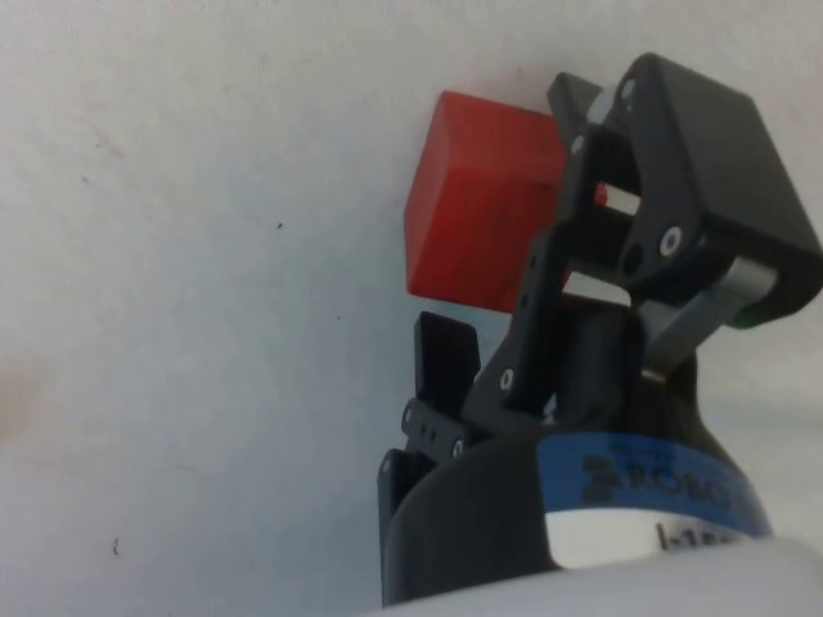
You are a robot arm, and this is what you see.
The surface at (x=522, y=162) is 41mm above the table.
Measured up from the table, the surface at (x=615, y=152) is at 76mm.
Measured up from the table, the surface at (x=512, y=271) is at 51mm.
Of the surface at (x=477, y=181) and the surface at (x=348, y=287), the surface at (x=348, y=287) is lower.
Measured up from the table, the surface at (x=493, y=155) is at 41mm.
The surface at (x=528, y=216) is 51mm above the table.
